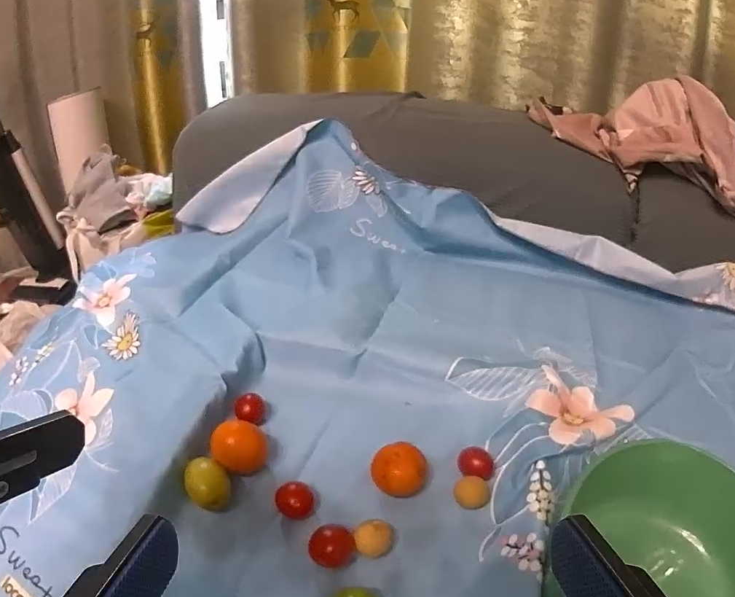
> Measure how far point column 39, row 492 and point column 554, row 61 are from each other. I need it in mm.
Approximately 1165 millimetres.
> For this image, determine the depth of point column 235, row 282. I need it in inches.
Approximately 22 inches.
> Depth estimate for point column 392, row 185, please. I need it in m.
Approximately 0.60 metres.
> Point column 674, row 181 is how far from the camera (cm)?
Approximately 56 centimetres.
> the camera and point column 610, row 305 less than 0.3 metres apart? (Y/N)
N.
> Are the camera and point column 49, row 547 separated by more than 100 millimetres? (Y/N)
Y.
